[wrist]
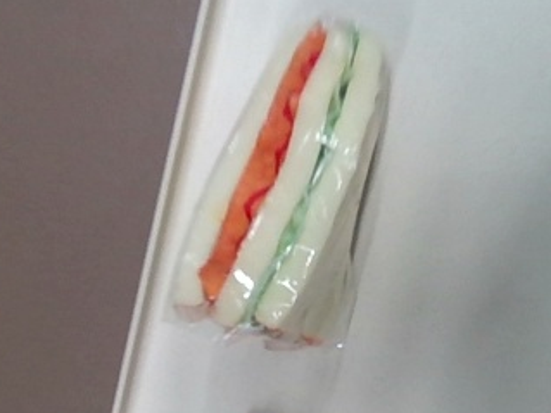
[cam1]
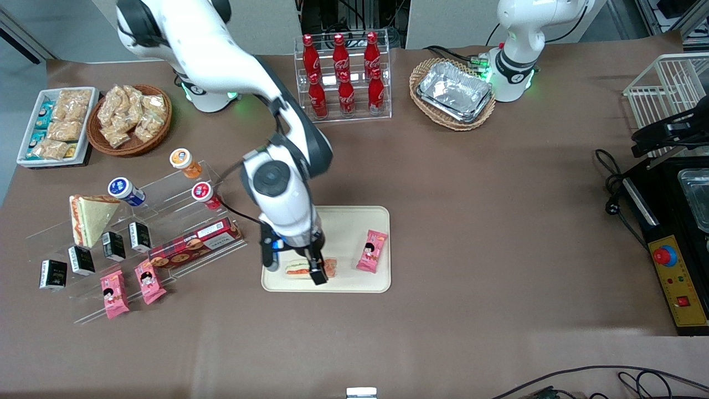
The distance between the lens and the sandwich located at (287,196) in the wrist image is 10.2 inches.
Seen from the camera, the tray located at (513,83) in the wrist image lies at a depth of 12.0 inches.
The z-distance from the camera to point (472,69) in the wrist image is 12.0 inches.
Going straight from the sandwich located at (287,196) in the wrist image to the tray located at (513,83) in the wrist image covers 4.6 inches.
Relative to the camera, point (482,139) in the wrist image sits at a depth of 12.2 inches.
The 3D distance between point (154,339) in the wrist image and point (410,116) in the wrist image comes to 6.5 inches.
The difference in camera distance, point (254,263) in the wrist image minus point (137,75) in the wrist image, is -2.5 inches.
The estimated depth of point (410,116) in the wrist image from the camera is 12.2 inches.
